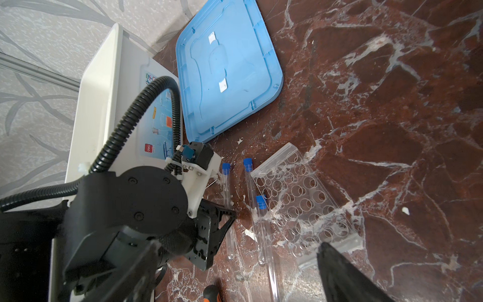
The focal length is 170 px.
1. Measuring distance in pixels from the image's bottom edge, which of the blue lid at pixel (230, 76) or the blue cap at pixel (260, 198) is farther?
the blue lid
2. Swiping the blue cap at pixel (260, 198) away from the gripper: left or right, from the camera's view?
right
